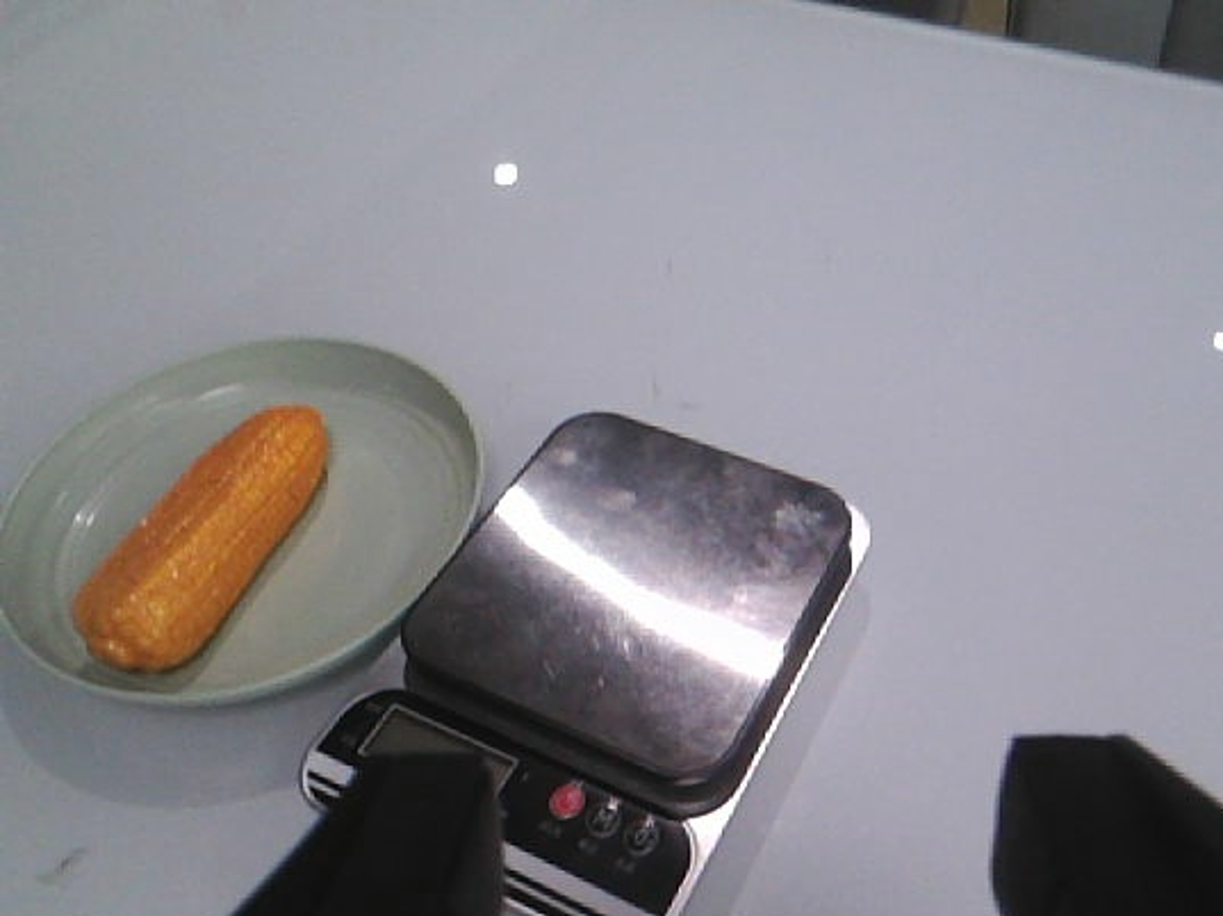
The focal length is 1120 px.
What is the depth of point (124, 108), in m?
0.734
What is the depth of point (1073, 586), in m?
0.469
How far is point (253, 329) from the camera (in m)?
0.587
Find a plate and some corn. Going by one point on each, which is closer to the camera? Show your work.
Plate: at (392, 513), depth: about 49.1 cm
Corn: at (165, 591), depth: about 42.5 cm
Compare the depths: 42.5 < 49.1
Closer to the camera: corn
